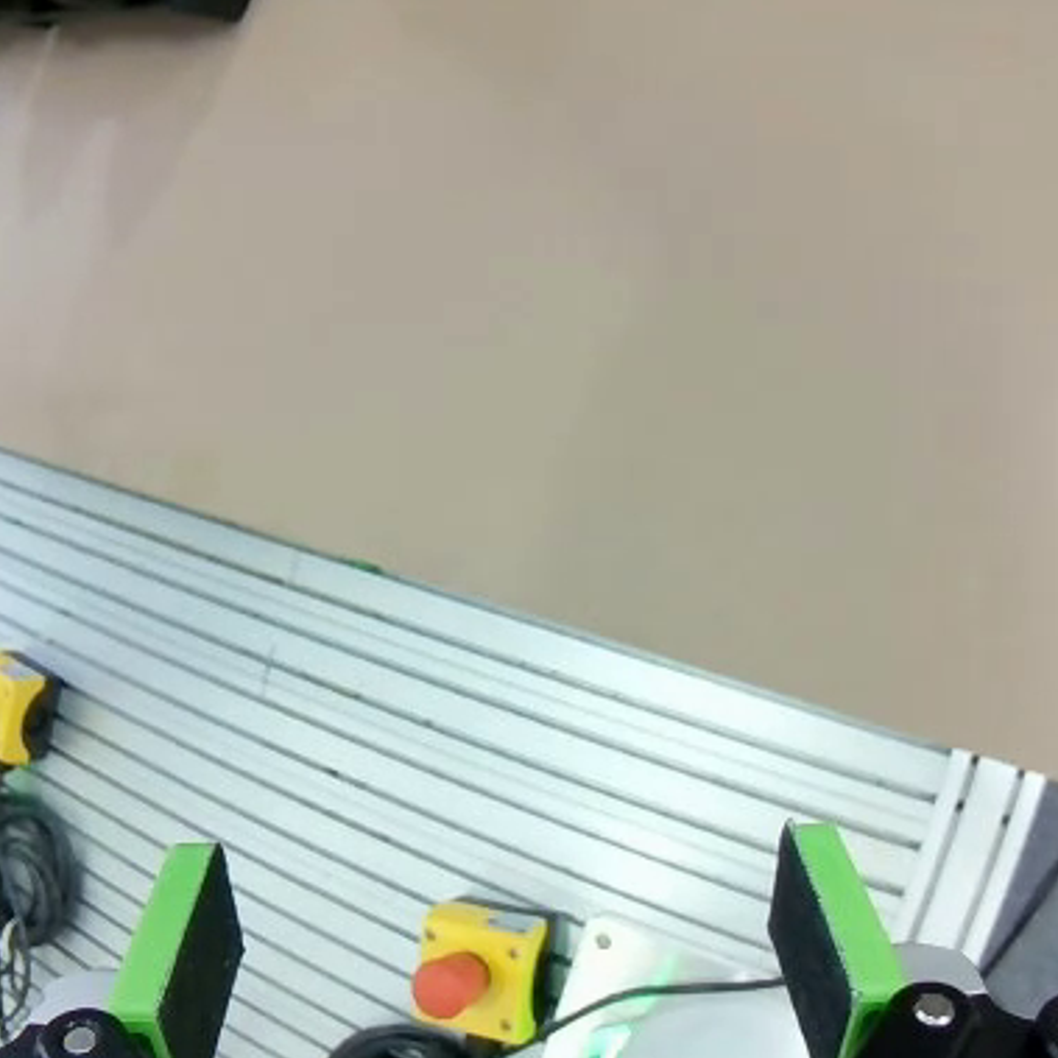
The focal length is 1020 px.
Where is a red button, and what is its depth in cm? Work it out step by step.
Location: (448, 981)
Edge pixels: (414, 985), (487, 985)
Size in the image = 487 - 414 = 73 px
Actual size ≈ 4.4 cm
Distance = focal length · actual size / size in the image = 1020 · 4.4 / 73 = 61.5 cm
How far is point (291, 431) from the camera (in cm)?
58.3
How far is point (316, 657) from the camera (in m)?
0.731
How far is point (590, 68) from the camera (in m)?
0.513
